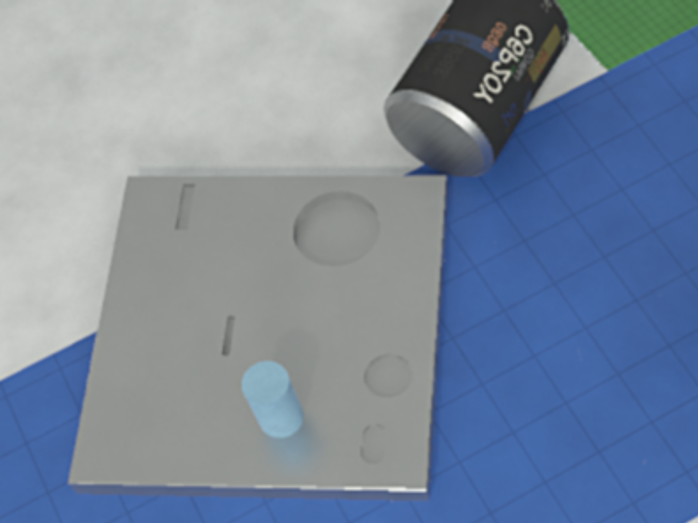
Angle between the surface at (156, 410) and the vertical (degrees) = 90
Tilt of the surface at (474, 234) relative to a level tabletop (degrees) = 0
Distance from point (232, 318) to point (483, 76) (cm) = 20
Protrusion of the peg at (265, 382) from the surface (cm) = 4
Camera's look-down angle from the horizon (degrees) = 59
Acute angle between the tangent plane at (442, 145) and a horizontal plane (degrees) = 90
